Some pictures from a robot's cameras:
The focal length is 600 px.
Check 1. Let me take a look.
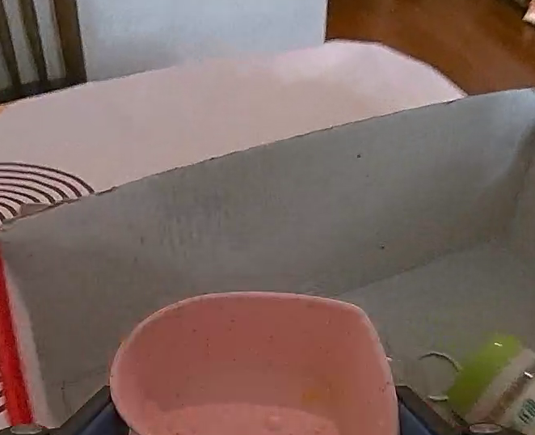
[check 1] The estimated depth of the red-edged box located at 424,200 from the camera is 302 mm.
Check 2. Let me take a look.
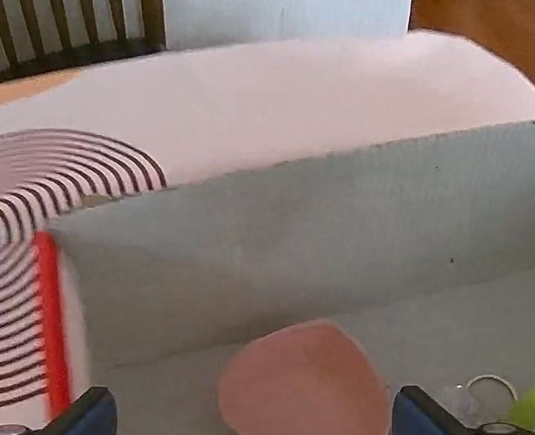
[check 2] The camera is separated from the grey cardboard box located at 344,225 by 255 mm.
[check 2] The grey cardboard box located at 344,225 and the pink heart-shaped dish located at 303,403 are 78 mm apart.
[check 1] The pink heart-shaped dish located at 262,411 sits 139 mm from the camera.
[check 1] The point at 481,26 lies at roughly 2189 mm from the camera.
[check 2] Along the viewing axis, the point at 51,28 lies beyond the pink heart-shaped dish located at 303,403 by 788 mm.
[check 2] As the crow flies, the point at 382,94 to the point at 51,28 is 823 mm.
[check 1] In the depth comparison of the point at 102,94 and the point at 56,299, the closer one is the point at 56,299.
